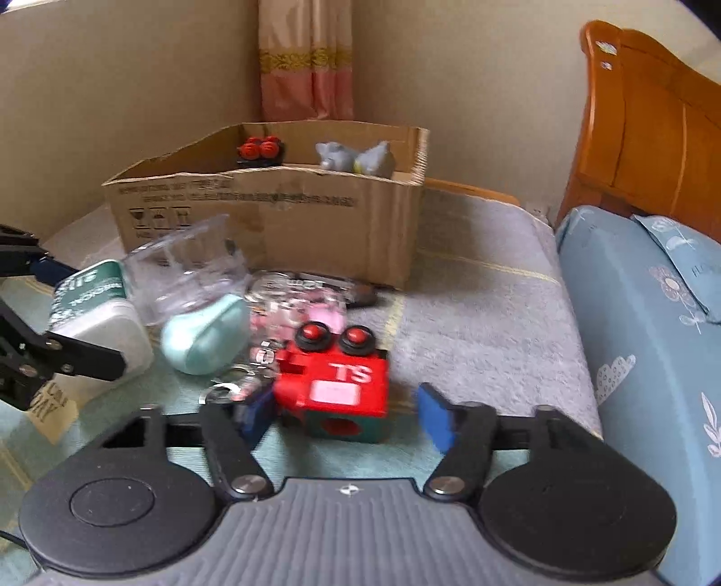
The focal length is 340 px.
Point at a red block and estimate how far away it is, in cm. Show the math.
Location: (338, 383)
Opposite edges: (278, 376), (387, 385)
Size in the image = √((387 - 278)² + (385 - 376)²) = 109 px
Actual size ≈ 4.3 cm
Depth = focal length × actual size / size in the image = 340 × 4.3 / 109 = 13.4 cm
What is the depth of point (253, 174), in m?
0.19
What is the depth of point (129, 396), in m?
0.15
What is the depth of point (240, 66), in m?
0.64
